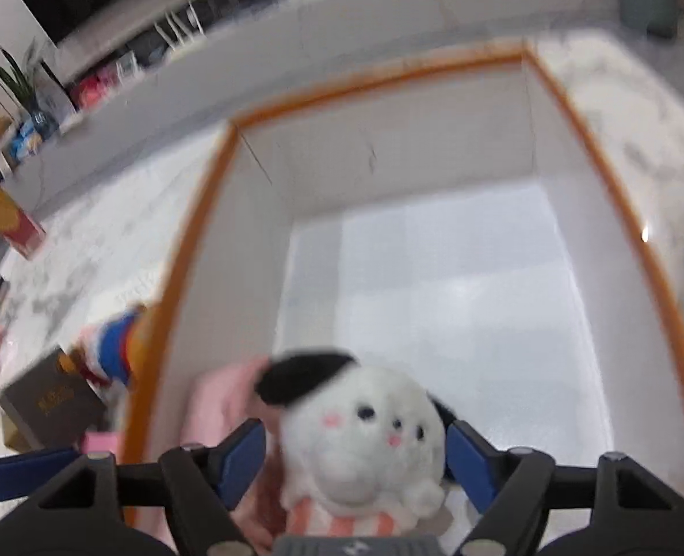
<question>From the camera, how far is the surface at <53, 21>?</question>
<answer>Looks like 1438 mm.</answer>
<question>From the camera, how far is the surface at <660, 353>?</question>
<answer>Looks like 125 mm.</answer>
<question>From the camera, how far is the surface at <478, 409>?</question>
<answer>Looks like 232 mm.</answer>
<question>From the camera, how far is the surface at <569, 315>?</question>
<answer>Looks like 244 mm.</answer>
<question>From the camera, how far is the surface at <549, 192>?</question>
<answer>Looks like 300 mm.</answer>
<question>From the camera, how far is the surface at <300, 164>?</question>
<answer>Looks like 332 mm.</answer>
